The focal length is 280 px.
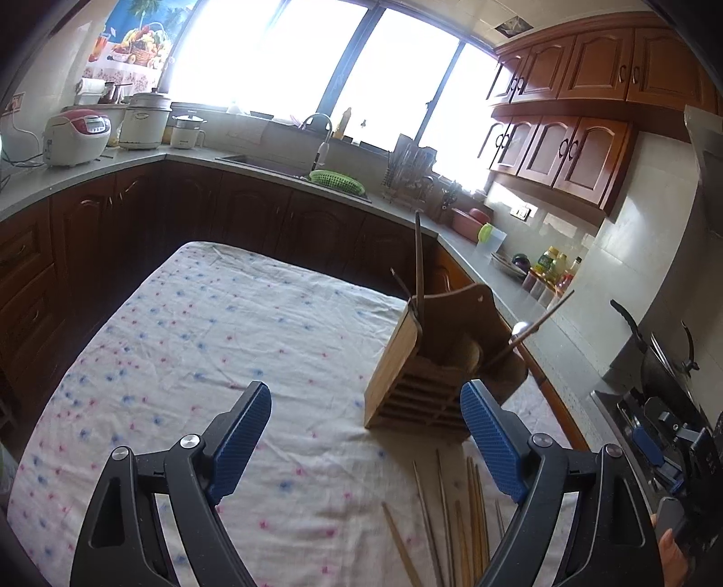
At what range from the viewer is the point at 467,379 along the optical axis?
27.2cm

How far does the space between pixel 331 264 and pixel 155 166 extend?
3.501 ft

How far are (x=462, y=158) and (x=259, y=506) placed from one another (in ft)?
7.379

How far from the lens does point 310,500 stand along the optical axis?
0.213m

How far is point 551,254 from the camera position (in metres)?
1.193

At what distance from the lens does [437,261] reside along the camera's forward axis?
1.295 meters

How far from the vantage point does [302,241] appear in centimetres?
130.7

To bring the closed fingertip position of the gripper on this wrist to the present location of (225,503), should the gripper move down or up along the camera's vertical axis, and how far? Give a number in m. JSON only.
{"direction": "down", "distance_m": 0.134}

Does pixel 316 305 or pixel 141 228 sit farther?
pixel 141 228

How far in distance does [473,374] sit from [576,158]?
1222 mm

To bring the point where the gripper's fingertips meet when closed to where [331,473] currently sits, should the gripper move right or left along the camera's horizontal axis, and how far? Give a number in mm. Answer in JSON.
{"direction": "left", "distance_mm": 35}

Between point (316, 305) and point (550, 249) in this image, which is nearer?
point (316, 305)

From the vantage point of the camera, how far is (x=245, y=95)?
138.2 centimetres

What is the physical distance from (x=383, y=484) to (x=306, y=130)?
5.898ft

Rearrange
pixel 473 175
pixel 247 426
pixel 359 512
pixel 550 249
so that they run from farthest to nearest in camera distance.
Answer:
pixel 473 175
pixel 550 249
pixel 359 512
pixel 247 426

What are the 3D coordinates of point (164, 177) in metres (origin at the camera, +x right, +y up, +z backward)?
(-1.001, 0.653, -1.005)

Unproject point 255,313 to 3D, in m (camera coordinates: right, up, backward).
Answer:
(-0.168, -0.006, -0.404)

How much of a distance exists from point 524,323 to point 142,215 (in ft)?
5.159

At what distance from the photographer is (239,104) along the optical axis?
140.4 centimetres

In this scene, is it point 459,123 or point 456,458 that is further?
point 459,123

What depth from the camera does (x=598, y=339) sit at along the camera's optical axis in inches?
27.53

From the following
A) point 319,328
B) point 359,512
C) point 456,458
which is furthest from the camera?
point 319,328

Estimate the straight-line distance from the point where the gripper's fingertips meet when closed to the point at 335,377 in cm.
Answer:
24.4

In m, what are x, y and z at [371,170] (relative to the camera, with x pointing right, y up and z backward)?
(0.033, 0.879, -1.621)

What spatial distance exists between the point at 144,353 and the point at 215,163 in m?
1.150

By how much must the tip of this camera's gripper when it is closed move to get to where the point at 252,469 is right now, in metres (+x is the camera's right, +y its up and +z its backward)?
(-0.106, -0.116, -0.085)

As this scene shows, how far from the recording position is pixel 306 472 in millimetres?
236
